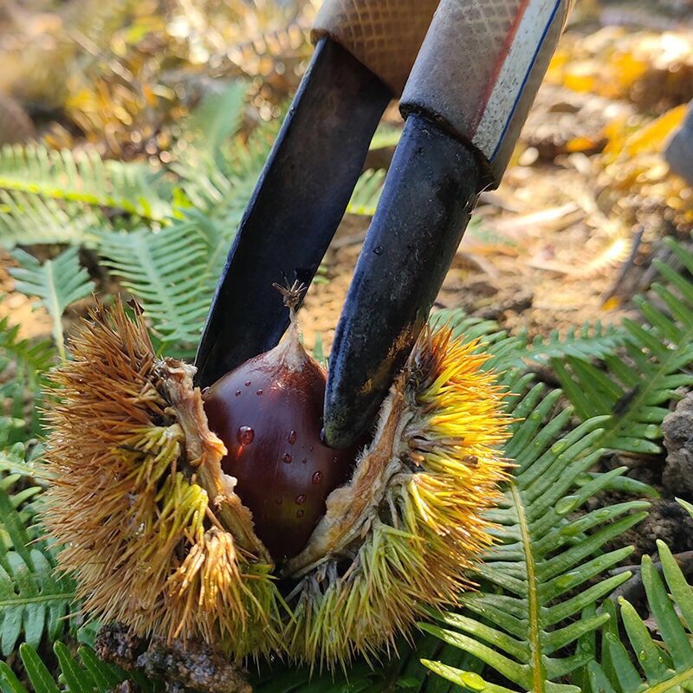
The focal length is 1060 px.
Can I get the width of the spiny chestnut burr @ [225, 509] in millimetres? A rough figure will do. Don't use digits. Seventy millimetres.
What depth does the camera see the spiny chestnut burr @ [225, 509] at in millimetres? A rough figure will do. Don't use digits. One hundred sixty-seven millimetres.
